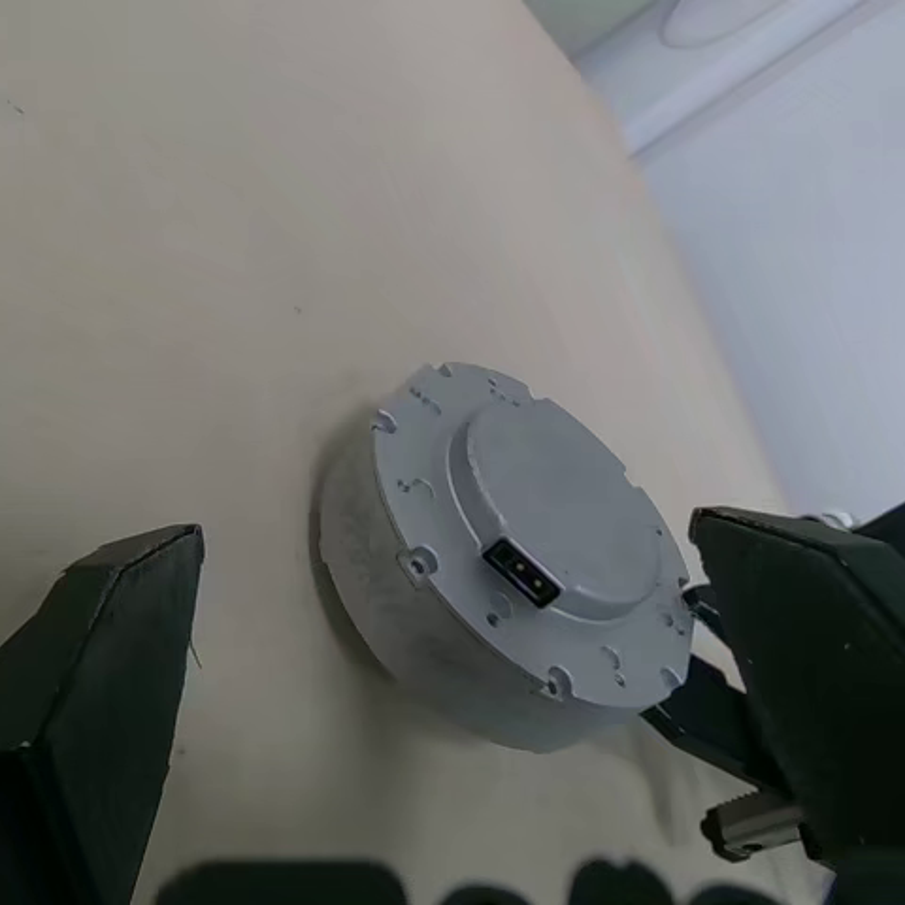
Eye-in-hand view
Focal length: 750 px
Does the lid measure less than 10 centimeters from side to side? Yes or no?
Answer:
Yes
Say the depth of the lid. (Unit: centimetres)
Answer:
14.5
